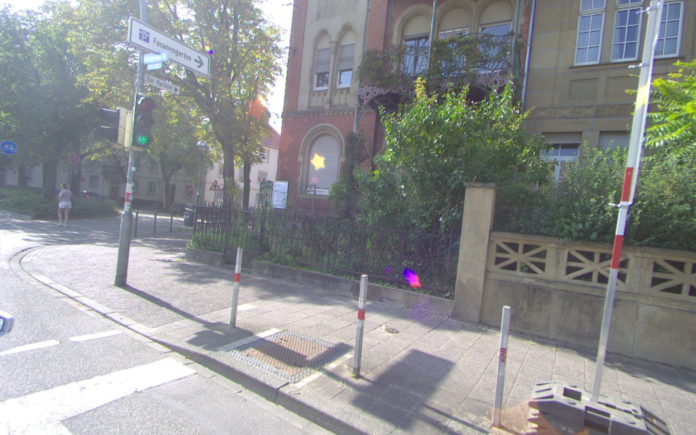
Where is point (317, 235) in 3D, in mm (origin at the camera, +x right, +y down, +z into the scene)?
(-843, 213, 9471)

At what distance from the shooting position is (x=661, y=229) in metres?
4.68

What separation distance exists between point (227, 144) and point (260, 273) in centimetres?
1133

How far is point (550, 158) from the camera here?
200 inches

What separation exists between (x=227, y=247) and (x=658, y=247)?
7.63 m

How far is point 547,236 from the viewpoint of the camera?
538 centimetres

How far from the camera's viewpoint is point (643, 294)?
451 cm

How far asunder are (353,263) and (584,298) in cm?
360

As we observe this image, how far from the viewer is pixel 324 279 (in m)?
6.73

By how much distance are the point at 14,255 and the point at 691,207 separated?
39.8 feet

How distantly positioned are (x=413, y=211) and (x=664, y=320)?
358 centimetres

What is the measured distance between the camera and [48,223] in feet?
51.6

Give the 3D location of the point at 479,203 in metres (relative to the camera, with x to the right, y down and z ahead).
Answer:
(1.97, -0.34, 5.44)

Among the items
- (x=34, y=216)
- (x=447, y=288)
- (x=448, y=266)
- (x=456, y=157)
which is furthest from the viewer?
(x=34, y=216)

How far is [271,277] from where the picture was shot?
24.3 feet

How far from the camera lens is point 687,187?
182 inches

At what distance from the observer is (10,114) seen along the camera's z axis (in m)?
18.3

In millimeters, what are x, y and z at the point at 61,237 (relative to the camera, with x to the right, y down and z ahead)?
(-9204, 326, 11442)

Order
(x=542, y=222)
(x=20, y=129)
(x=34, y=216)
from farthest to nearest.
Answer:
(x=20, y=129) → (x=34, y=216) → (x=542, y=222)

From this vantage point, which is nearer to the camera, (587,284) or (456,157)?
(587,284)

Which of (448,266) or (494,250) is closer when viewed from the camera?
(494,250)

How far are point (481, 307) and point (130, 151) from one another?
241 inches
